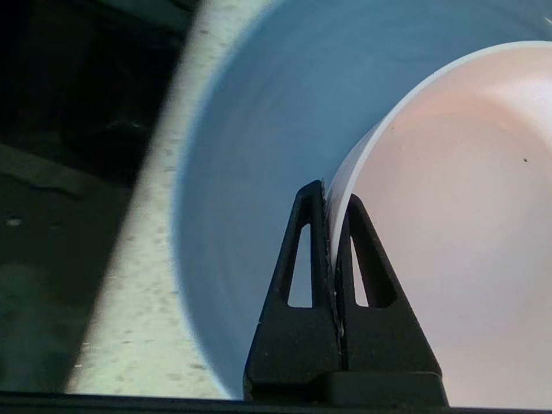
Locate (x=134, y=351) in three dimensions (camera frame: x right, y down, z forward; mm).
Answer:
(-57, 59, 152)

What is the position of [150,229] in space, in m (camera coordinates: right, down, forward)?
(-0.050, 0.009, 0.152)

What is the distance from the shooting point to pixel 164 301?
15.4 cm

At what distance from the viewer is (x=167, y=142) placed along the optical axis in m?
0.150

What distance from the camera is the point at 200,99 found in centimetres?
15.1

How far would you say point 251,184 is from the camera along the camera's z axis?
14.8 centimetres

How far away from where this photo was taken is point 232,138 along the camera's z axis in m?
0.148

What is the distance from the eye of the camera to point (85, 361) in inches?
5.85

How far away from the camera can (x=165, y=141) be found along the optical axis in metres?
0.150

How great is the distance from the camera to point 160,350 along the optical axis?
153 millimetres

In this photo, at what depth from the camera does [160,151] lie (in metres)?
0.150
